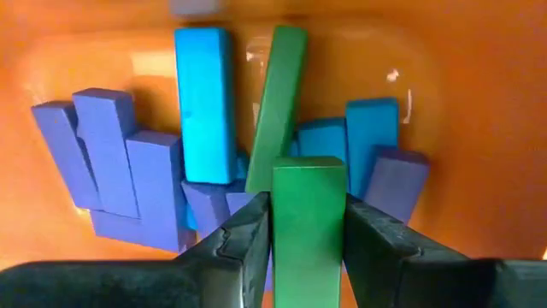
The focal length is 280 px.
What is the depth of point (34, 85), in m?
0.17
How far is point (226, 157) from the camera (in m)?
0.14
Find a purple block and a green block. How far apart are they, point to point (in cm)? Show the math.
Purple block: at (402, 166), depth: about 12.8 cm
Green block: at (287, 52), depth: about 11.9 cm
Gap in the image plane: about 7.3 cm
Depth gap = 12.8 - 11.9 = 0.9 cm
Total distance = sqrt(gap in the image plane^2 + depth gap^2) = sqrt(7.3^2 + 0.9^2) = 7.4 cm
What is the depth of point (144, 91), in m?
0.16
